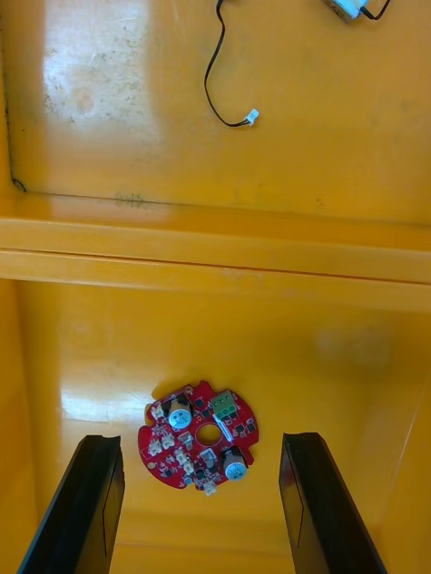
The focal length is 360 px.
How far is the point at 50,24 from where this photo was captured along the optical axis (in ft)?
0.624

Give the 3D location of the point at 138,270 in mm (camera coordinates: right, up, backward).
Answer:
(-37, 8, -171)

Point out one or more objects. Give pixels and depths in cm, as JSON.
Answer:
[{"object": "board", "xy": [199, 434], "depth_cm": 27.5}]

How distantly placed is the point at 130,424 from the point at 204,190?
0.618ft

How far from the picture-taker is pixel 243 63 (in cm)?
19.8

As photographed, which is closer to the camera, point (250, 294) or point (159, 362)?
point (250, 294)

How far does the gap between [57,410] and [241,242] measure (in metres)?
0.211

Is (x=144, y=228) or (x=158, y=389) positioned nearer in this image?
(x=144, y=228)

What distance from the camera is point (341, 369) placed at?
265mm

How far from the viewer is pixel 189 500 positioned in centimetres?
30.7

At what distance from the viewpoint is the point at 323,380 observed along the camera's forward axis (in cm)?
26.8

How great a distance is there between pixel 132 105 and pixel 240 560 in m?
0.382

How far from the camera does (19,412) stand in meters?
0.266

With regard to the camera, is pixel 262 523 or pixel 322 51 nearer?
pixel 322 51

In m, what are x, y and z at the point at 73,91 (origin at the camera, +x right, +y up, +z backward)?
(-0.083, 0.115, -0.202)

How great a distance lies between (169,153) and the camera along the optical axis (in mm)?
214

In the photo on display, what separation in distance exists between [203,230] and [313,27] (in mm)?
132

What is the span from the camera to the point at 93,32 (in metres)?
0.192
